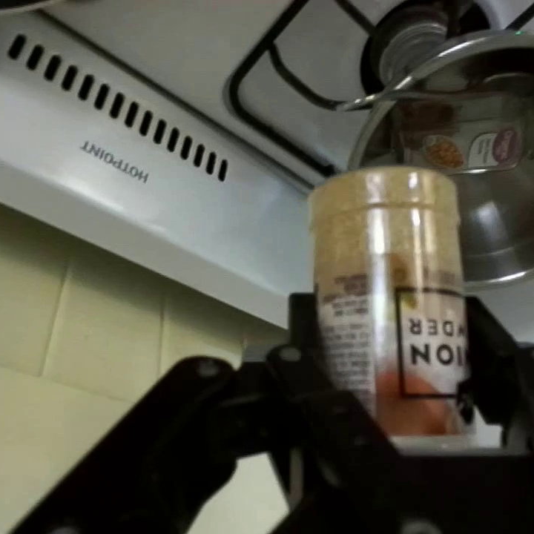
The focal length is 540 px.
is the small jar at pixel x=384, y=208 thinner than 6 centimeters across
Yes
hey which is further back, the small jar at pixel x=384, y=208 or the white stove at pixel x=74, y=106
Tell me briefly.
Probably the white stove.
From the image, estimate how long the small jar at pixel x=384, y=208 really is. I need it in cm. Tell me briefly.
Probably 7.1 centimeters.
